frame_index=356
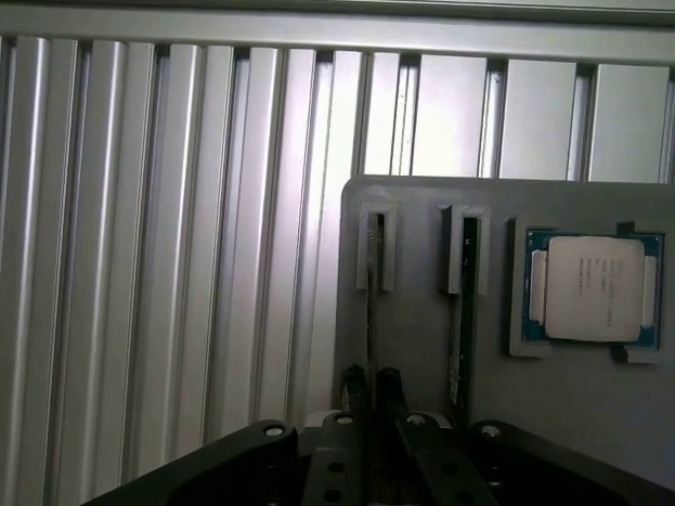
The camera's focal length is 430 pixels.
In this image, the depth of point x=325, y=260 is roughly 199 mm.
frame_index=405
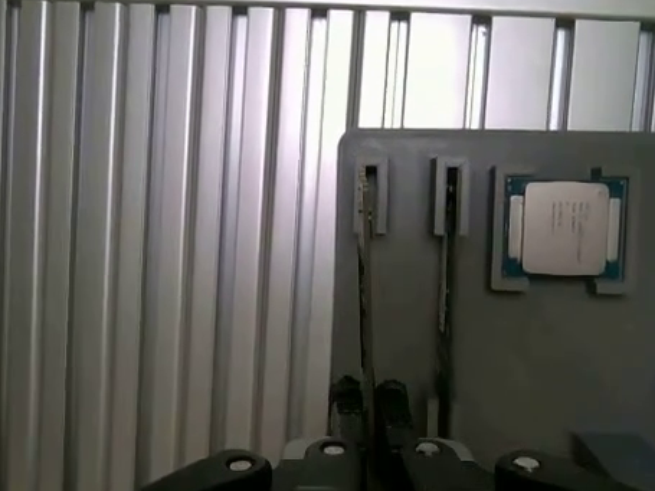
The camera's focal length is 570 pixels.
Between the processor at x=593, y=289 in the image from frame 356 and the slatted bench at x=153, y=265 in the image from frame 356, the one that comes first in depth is the processor.
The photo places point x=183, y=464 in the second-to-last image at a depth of 84 mm.
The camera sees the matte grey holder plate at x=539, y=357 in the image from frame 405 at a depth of 273 mm.
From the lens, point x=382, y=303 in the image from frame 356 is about 192 mm away.
